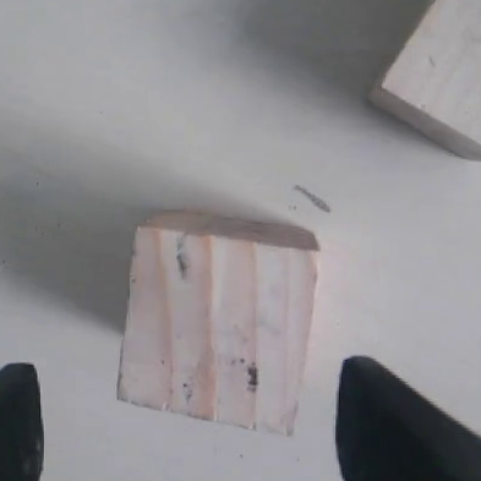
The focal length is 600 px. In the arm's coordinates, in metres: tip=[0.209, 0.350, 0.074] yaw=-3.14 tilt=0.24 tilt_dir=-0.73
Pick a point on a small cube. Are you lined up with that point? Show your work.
Small cube: pixel (217, 333)
Where the gripper would land: (213, 334)
Error right in the picture ≈ 0.001 m
Error up in the picture ≈ 0.000 m
Picture right, in the arm's axes = (cos(yaw), sin(yaw)) = (cos(-3.14), sin(-3.14)) = (-1.000, -0.002)
Picture up, in the arm's axes = (-sin(yaw), cos(yaw)) = (0.002, -1.000)
Move = error right × picture right + error up × picture up = 0.001 × (-1.000, -0.002) + 0.000 × (0.002, -1.000) = (-0.001, 0.000) m
New position = tip + move = (0.209, 0.350) + (-0.001, 0.000) = (0.208, 0.350) m
Distance to move = √((-0.001)² + 0.000²) = 0.001 m
Lined up (within 0.02 m)? 0.001 < 0.02, so yes
